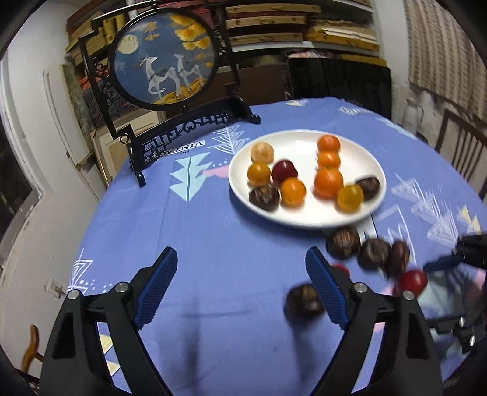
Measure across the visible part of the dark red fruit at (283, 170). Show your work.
True size ≈ 3.6 cm
Edge pixels: (272, 176), (294, 166)
Size in pixels = √((294 - 272)² + (176 - 166)²) = 24 px
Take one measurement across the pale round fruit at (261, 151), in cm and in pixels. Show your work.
True size ≈ 4.1 cm
Edge pixels: (250, 151), (273, 153)
Size in pixels = √((273 - 250)² + (153 - 151)²) = 23 px
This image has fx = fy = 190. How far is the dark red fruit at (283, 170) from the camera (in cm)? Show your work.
Distance = focal length · true size / size in pixels = 190 · 3.6 / 24 = 28.5 cm
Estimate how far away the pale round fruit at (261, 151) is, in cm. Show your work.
Distance = focal length · true size / size in pixels = 190 · 4.1 / 23 = 33.9 cm
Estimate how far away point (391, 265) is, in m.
0.14
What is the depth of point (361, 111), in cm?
50.1
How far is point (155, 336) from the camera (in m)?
0.15
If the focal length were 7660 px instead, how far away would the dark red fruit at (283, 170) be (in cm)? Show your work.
Distance = focal length · true size / size in pixels = 7660 · 3.6 / 24 = 1149.0 cm
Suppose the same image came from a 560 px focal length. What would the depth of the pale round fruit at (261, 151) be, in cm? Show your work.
Distance = focal length · true size / size in pixels = 560 · 4.1 / 23 = 99.8 cm
